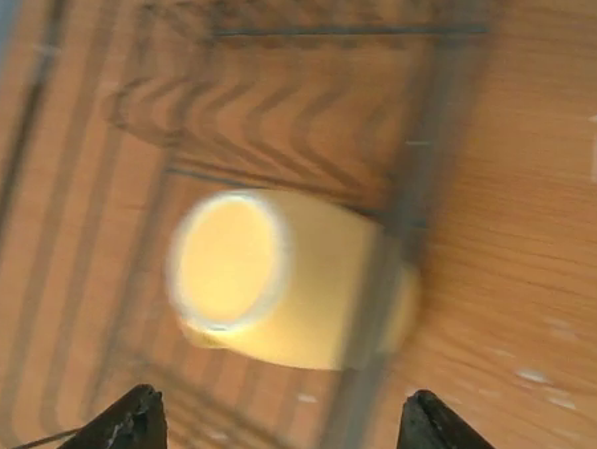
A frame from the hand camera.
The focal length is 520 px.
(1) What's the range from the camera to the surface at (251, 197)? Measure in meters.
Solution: About 0.201 meters.
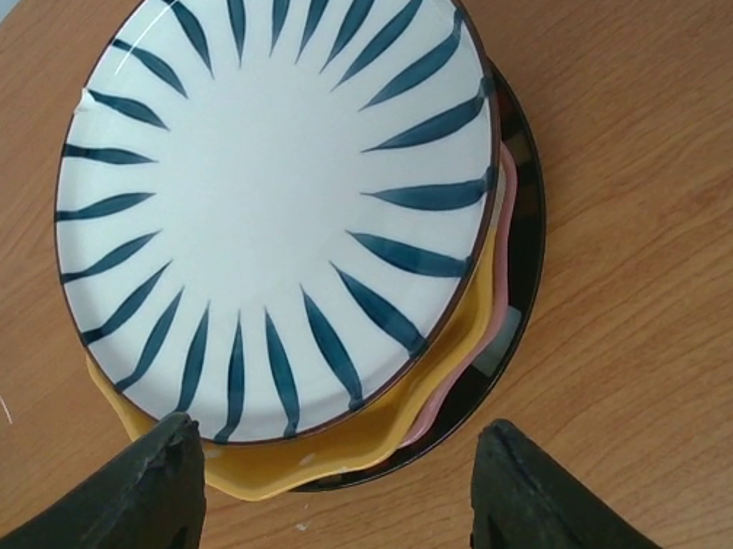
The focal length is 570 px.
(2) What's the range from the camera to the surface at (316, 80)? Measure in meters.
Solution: About 0.214 meters.
